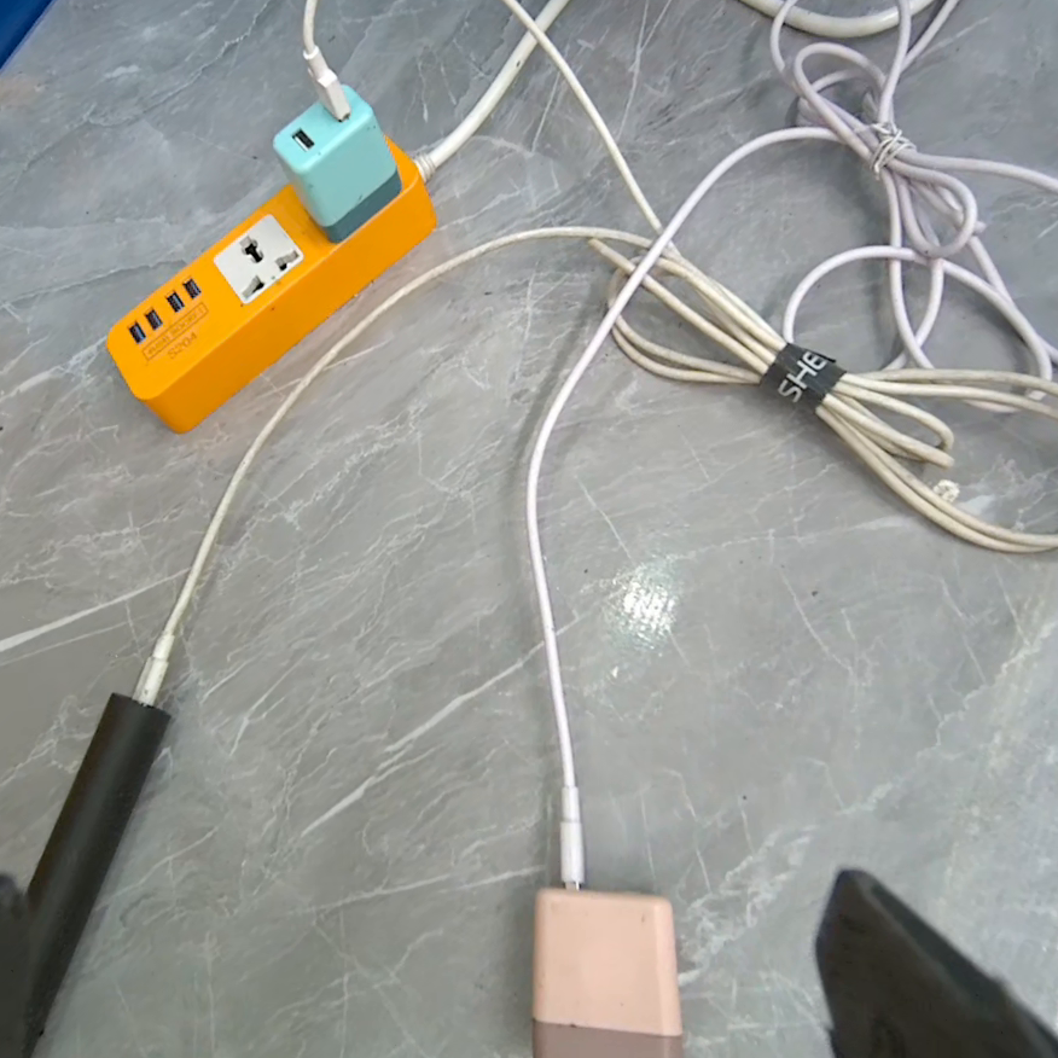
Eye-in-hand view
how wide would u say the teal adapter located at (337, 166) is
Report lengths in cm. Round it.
4 cm
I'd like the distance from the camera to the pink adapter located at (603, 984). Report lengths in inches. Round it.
9 in, roughly.
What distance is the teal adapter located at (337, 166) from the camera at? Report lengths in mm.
About 328 mm from the camera.
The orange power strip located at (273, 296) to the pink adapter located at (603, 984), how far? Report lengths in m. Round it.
0.27 m or so.
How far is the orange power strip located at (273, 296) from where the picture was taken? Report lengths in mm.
The orange power strip located at (273, 296) sits about 359 mm away.
